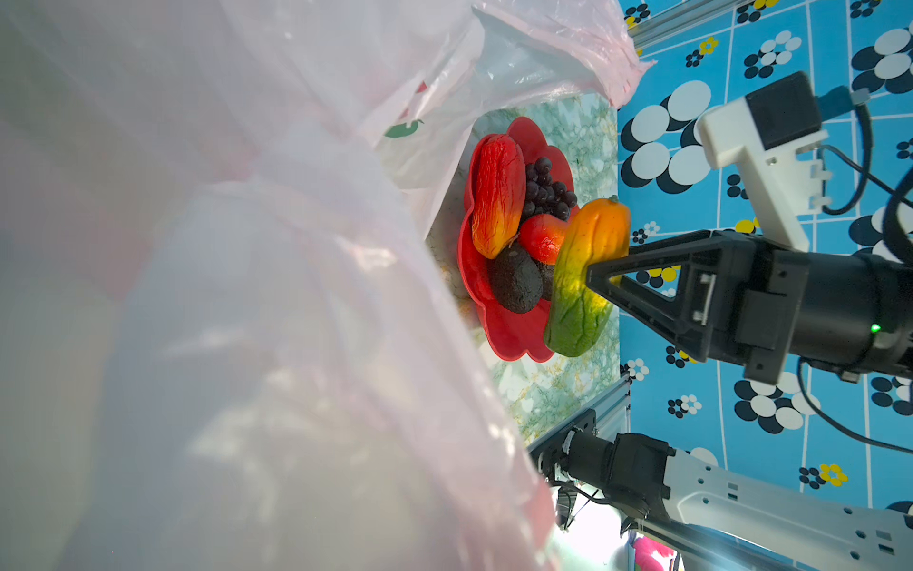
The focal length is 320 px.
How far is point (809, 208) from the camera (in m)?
0.173
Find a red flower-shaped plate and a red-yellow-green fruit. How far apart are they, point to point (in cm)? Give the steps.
Red flower-shaped plate: pixel (515, 331), depth ≈ 36.9 cm
Red-yellow-green fruit: pixel (499, 169), depth ≈ 29.8 cm
Offset in the image plane ≈ 15.6 cm
Depth offset = 36.9 − 29.8 = 7.1 cm
Total distance = √(offset in the image plane² + depth offset²) = √(15.6² + 7.1²) = 17.1 cm
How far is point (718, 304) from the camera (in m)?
0.168
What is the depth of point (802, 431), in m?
0.577
